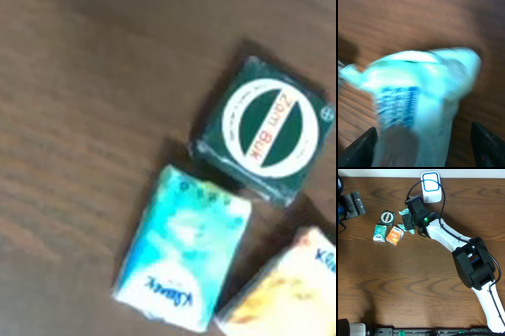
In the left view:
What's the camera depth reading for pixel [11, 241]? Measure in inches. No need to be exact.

15 inches.

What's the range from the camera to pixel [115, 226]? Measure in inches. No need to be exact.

15 inches.

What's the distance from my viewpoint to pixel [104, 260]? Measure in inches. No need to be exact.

15 inches.

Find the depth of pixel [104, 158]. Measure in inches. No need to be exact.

15 inches.

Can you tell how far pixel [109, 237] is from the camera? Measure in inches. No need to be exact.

15 inches.

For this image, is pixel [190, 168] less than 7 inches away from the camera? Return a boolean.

False

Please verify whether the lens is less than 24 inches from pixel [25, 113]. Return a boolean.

True

